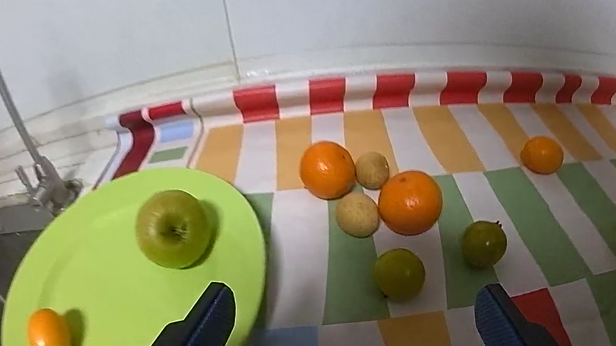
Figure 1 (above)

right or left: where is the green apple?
Left.
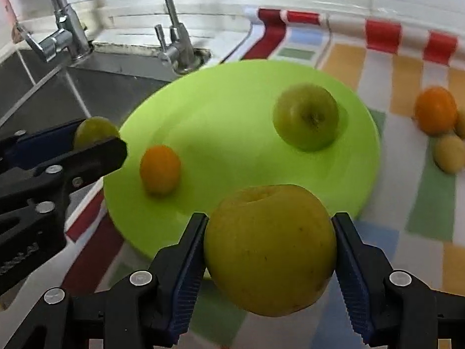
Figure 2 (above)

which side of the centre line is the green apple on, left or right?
Right.
